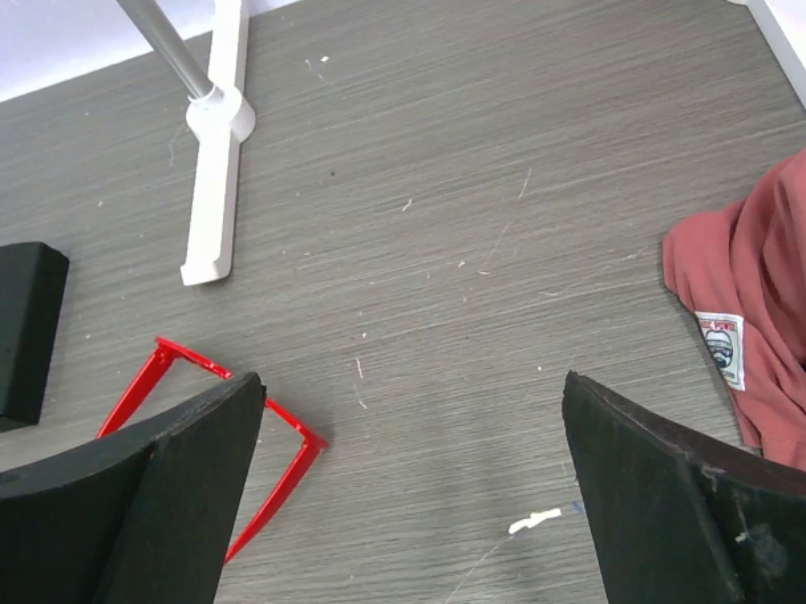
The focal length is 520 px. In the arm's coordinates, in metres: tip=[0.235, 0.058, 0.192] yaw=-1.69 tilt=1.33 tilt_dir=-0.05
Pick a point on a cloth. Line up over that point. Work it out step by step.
Cloth: pixel (757, 266)
Going straight down, the gripper lands at: (491, 483)
Gap right in the picture ≈ 0.158 m
Gap up in the picture ≈ 0.104 m
Picture right, in the arm's axes = (cos(yaw), sin(yaw)) = (cos(-1.69), sin(-1.69)) = (-0.119, -0.993)
Picture up, in the arm's axes = (-sin(yaw), cos(yaw)) = (0.993, -0.119)
Move = gap right · picture right + gap up · picture up = 0.158 · (-0.119, -0.993) + 0.104 · (0.993, -0.119) = (0.084, -0.169) m
Target = tip + move = (0.235, 0.058) + (0.084, -0.169) = (0.319, -0.111) m
Distance to move = √(0.084² + (-0.169)²) = 0.189 m
Already lined up (within 0.02 m)? 0.189 ≥ 0.02, so no
